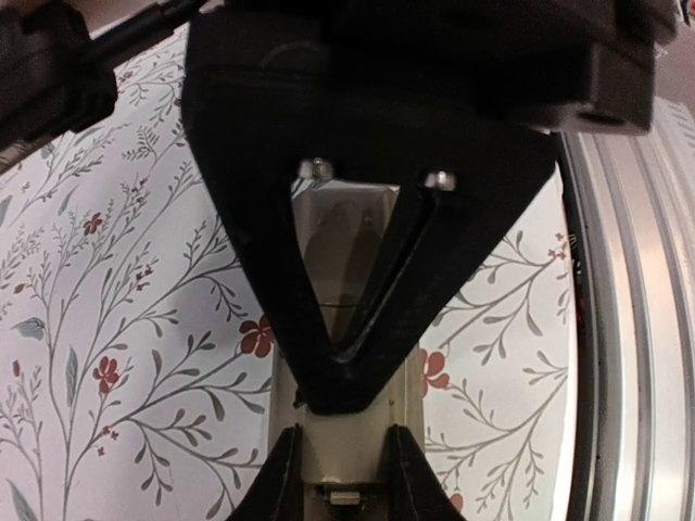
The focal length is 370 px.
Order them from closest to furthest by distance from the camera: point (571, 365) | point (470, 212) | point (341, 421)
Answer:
1. point (470, 212)
2. point (341, 421)
3. point (571, 365)

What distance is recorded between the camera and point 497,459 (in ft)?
0.355

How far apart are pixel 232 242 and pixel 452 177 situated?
0.039m

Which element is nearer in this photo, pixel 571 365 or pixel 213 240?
pixel 571 365

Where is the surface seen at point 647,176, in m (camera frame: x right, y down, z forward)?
(0.177, -0.046, 0.163)

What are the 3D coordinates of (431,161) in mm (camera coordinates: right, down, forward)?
(14, -15, 57)

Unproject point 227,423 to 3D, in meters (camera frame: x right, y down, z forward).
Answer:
(-0.043, 0.061, 0.121)

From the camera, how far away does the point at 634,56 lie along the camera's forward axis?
0.112 feet

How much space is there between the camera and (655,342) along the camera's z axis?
120 mm

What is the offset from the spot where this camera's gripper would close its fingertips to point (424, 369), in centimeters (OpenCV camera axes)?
(2.8, -1.1, 3.3)

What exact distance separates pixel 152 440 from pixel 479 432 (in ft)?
0.399

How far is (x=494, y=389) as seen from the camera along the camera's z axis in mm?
121

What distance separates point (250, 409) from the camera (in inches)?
4.87

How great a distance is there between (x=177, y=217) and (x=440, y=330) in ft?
0.433

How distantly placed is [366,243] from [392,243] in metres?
0.042

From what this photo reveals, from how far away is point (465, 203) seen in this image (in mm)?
64

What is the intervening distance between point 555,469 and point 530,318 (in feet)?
0.196

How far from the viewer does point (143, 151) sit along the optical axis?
0.651 feet

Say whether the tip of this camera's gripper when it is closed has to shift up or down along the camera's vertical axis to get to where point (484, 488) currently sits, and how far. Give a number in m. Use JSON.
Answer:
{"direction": "down", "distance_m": 0.028}

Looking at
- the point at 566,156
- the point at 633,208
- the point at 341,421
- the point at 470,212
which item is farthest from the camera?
the point at 566,156

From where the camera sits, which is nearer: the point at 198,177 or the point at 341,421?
the point at 341,421

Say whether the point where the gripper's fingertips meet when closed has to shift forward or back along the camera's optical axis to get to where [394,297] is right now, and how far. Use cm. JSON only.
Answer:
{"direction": "back", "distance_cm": 1.7}

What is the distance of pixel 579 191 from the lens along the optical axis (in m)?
0.167

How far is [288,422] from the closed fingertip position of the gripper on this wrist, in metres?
0.019

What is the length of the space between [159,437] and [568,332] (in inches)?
6.54

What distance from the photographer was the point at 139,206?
17.6 cm

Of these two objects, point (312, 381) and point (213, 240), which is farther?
point (213, 240)
